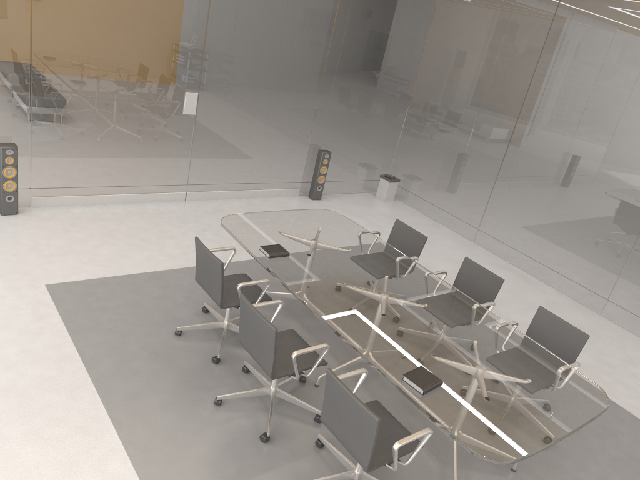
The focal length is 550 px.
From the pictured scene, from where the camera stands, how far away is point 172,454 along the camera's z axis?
3.24 meters

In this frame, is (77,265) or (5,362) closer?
(5,362)

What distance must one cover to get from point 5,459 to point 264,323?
1.56 metres

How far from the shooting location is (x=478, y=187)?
24.6 ft

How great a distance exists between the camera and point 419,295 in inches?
165

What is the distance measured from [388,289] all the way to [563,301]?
3.28 metres

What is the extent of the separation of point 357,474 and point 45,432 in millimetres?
1818

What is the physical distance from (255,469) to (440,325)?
5.02 feet

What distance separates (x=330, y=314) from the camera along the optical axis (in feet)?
12.0

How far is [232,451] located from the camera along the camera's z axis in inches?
132

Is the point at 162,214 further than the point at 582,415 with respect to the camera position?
Yes

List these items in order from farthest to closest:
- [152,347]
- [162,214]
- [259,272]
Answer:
[162,214] → [259,272] → [152,347]

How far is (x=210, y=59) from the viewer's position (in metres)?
6.17

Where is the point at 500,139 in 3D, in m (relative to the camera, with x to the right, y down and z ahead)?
(2.34, -1.29, 7.15)

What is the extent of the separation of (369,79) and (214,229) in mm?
3160

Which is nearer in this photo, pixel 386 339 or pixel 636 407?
pixel 386 339

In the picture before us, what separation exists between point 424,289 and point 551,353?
100 cm

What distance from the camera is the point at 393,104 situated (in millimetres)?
8145

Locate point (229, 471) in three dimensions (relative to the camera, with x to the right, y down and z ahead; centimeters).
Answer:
(-53, 134, 322)

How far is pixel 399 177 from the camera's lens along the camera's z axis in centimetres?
862

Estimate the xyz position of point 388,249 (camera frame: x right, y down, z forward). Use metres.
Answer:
(0.60, 0.08, 4.87)

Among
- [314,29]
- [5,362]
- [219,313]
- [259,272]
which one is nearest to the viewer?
[5,362]

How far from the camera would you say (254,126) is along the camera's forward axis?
22.6 ft
